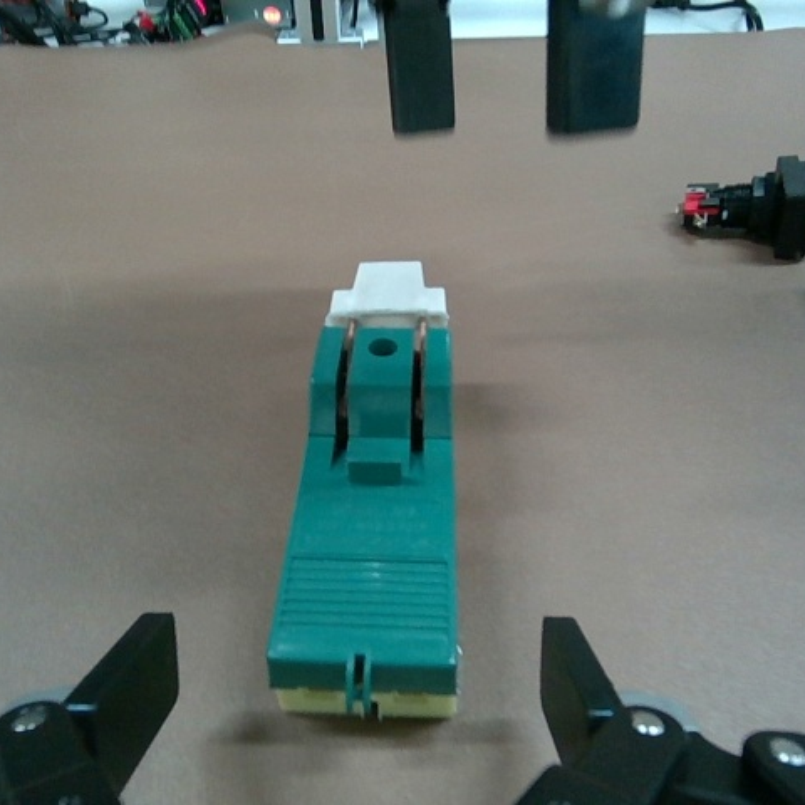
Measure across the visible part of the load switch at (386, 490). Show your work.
Real span ≈ 4.2 cm
Opposite edges: (297, 490), (455, 490)
Span in the image = 455 - 297 = 158 px
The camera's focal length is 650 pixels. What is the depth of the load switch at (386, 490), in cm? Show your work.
Distance from the camera = focal length · real span / span in the image = 650 · 4.2 / 158 = 17.3 cm
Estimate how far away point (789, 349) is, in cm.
26.9
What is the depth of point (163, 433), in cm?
23.7
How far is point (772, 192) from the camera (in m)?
0.318
